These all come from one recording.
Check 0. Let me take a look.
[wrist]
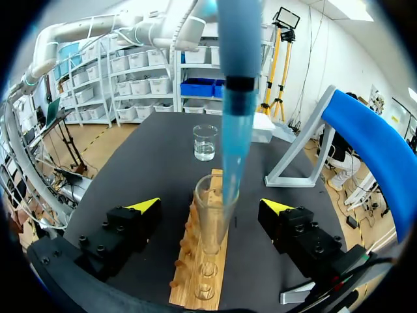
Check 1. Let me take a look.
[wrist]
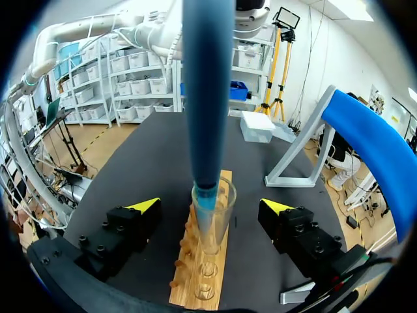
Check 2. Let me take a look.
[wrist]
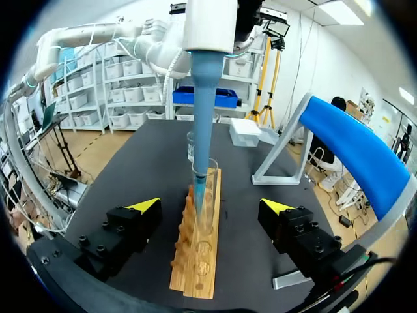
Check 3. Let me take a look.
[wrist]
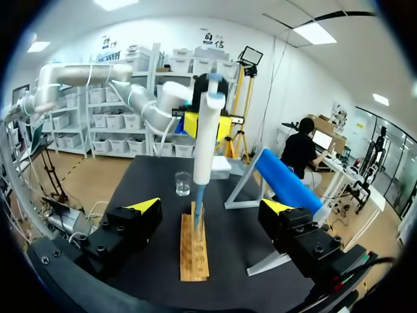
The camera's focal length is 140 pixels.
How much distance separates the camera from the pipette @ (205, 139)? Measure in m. 0.164 m
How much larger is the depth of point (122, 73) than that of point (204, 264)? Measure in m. 0.226 m
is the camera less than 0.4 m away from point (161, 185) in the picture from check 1 yes
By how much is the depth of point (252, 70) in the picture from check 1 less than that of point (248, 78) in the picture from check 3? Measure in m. 0.732 m
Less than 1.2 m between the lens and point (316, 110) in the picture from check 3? no
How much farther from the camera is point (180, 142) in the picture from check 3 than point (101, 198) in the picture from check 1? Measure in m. 1.950 m
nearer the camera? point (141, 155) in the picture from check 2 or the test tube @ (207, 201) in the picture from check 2 the test tube @ (207, 201) in the picture from check 2
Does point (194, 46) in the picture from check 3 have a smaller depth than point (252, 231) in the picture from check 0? no
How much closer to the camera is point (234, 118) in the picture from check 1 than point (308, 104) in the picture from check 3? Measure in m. 1.913 m
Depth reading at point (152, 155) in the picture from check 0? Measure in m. 0.388 m
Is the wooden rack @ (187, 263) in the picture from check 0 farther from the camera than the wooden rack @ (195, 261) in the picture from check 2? yes
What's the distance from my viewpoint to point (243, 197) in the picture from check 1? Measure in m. 0.294 m
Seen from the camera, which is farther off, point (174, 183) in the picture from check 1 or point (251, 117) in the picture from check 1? point (251, 117) in the picture from check 1
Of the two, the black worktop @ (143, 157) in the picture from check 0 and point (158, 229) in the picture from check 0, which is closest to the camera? point (158, 229) in the picture from check 0
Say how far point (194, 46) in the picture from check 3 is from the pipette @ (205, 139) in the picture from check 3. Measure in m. 2.420 m
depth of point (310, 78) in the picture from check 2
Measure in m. 1.806 m
